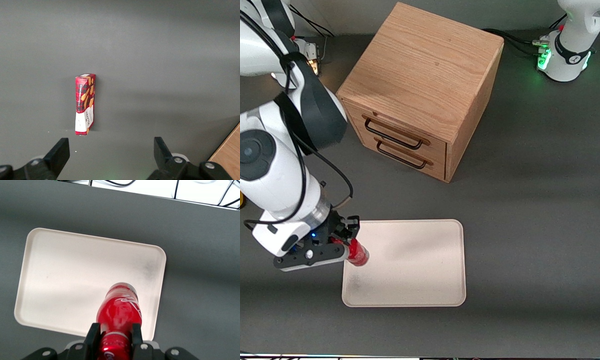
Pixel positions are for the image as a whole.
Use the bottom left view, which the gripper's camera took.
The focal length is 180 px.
> Can you measure the coke bottle at (119, 316) to pixel (169, 322)?
about 35.1 cm
> What's the depth of pixel (35, 222) in this frame?
about 49.7 cm
> Say the depth of the coke bottle at (119, 316).
about 15.6 cm
> checking depth order, pixel (73, 357) or pixel (4, 322) nearer the camera?
pixel (73, 357)
